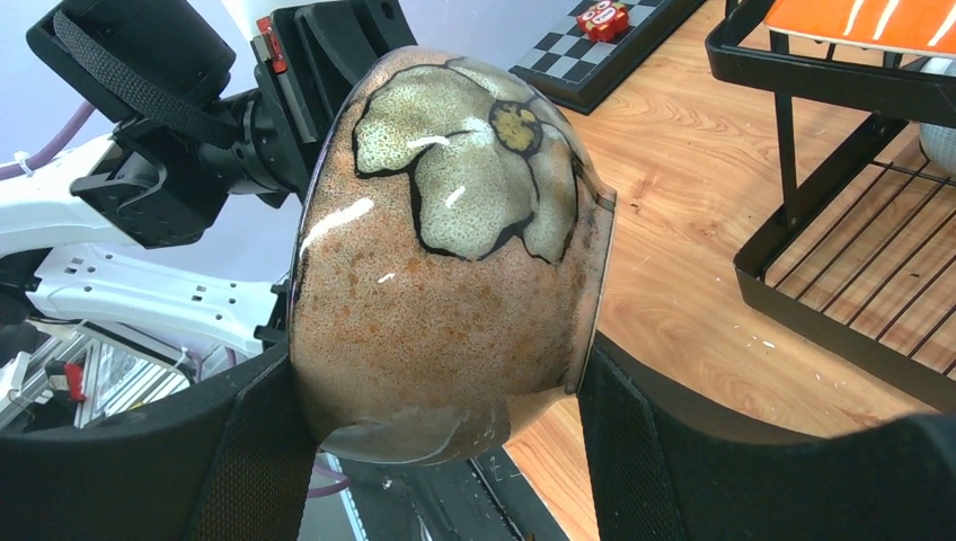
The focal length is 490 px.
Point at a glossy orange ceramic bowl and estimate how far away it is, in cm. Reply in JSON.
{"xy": [452, 250], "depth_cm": 9.3}
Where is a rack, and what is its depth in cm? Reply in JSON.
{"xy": [844, 265], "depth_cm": 36.9}
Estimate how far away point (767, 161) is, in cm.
45.3
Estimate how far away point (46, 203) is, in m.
0.304
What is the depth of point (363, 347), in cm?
9.5
